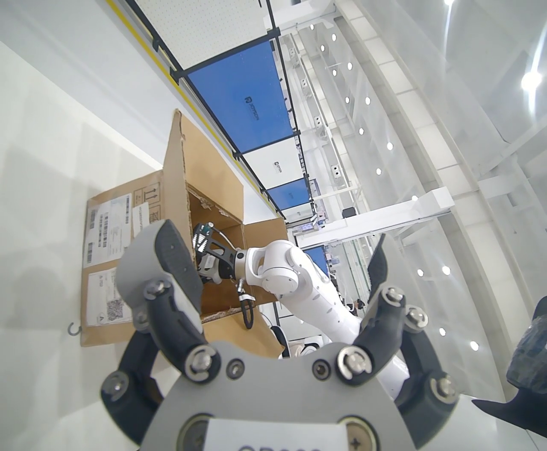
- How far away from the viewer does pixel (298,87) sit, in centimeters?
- 647.2 centimeters.
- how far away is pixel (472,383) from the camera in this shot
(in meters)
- Somewhere near 4.364 meters.
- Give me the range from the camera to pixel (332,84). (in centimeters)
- Pixel (332,84) sits about 685.9 centimeters away.
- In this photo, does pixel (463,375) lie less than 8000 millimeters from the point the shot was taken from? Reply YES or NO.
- YES
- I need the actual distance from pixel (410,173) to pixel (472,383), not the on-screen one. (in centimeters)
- It's about 536.5 centimeters.
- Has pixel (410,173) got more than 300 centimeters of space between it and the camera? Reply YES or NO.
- YES
